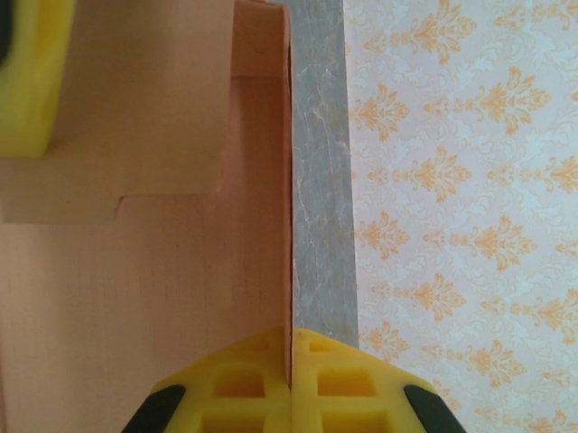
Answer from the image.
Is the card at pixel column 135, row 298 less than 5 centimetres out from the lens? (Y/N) N
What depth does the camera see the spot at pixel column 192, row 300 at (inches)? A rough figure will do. 4 inches
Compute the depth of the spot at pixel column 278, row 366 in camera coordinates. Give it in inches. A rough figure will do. 3 inches
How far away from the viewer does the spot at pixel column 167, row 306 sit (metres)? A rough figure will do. 0.11 metres
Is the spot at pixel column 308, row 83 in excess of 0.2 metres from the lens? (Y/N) Y
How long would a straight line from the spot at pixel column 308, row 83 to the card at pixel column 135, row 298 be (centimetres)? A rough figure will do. 25 centimetres
